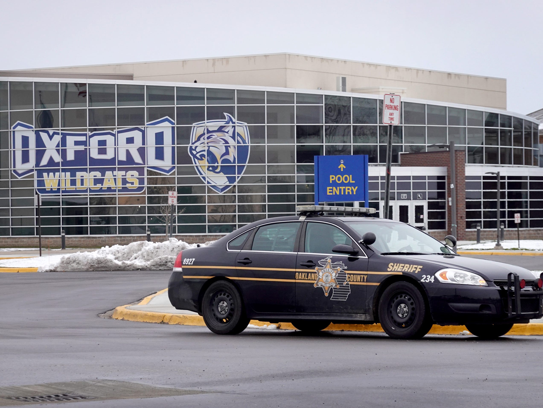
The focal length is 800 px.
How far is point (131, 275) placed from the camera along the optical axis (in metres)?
24.1

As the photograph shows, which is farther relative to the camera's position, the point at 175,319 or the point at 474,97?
the point at 474,97

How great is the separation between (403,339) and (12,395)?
16.1 ft

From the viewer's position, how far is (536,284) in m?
9.63

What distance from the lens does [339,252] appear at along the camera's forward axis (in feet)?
33.1

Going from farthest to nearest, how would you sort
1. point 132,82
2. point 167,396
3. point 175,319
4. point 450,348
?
point 132,82 > point 175,319 > point 450,348 > point 167,396

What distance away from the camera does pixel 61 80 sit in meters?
46.8

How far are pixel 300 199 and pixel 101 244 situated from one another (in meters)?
11.9

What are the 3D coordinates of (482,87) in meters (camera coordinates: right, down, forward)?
(16.85, -9.32, 63.66)

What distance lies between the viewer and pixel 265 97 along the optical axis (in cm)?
4694

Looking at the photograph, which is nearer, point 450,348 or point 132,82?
point 450,348

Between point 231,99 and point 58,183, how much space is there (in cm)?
1139

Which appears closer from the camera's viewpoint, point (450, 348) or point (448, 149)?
point (450, 348)

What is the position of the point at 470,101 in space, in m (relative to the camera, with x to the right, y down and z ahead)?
(15.66, -8.04, 62.69)

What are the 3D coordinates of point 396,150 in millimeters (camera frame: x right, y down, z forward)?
(7616, -3218, 48469)

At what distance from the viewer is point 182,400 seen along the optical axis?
5.89 m

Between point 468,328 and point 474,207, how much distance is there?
127ft

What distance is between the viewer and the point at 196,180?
153ft

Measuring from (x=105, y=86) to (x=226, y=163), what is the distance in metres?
8.39

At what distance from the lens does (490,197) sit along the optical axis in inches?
1893

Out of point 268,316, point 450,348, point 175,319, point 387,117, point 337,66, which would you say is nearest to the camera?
point 450,348

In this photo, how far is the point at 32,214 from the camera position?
4731 centimetres

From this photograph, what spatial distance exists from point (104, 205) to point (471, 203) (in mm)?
21711
